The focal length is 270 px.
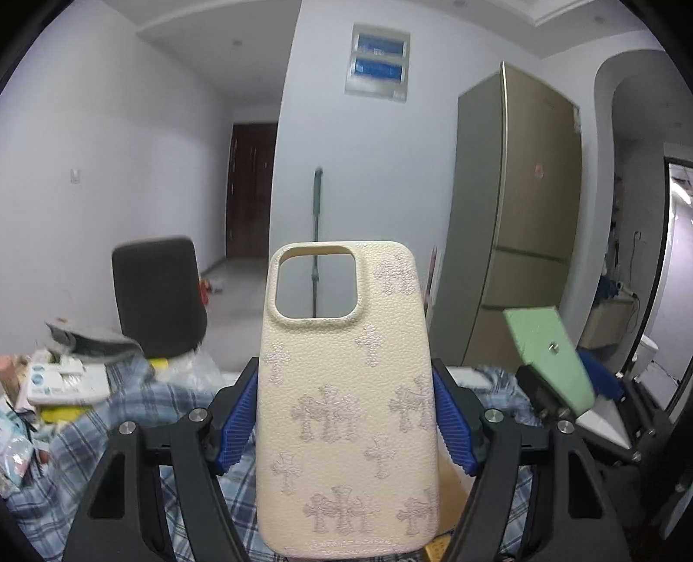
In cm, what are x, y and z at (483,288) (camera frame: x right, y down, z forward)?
(57.2, 2.7, 100.7)

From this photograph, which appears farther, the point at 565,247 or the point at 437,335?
the point at 437,335

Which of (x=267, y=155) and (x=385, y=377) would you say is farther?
(x=267, y=155)

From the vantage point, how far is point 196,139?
2404mm

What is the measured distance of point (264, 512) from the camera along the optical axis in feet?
0.206

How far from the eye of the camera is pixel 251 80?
7.715 feet

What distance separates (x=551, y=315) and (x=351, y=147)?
1285 millimetres

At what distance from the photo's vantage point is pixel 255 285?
10.073ft

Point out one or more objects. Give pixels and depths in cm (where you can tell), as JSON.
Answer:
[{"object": "tall beige fridge", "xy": [520, 224], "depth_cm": 89.6}, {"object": "plaid blue cloth", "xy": [129, 415]}, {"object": "cream phone case", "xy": [346, 402], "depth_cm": 8.9}, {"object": "dark chair", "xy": [157, 294], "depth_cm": 81.5}, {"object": "mop handle", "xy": [317, 224], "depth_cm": 132.7}]

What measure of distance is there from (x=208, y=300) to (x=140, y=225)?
110.4 centimetres

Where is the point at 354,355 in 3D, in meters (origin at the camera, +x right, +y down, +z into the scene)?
(0.003, 0.029, 0.101)

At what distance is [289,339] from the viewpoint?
0.342ft

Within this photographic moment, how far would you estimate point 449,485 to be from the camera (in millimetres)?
258

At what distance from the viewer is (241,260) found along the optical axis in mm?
3986

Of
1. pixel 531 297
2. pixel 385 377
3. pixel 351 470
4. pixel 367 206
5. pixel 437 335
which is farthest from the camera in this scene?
pixel 437 335

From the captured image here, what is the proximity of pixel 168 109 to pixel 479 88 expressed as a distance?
8.235 feet

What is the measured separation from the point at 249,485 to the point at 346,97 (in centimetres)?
151.7

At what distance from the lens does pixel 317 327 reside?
107 millimetres
